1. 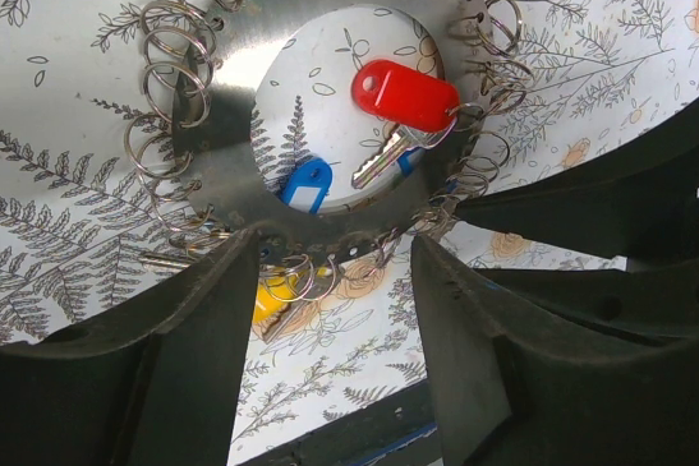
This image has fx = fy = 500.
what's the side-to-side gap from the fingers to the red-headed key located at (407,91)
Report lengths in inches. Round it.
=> right: 1 inch
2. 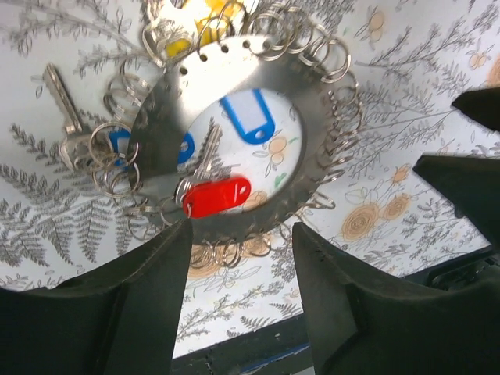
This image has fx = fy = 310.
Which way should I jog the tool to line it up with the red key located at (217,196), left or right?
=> left
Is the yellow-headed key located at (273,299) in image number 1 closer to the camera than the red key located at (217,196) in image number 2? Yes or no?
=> no
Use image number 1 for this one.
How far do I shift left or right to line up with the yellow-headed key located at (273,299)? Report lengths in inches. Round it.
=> left: 1 inch
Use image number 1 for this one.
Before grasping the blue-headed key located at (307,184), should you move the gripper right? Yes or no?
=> no
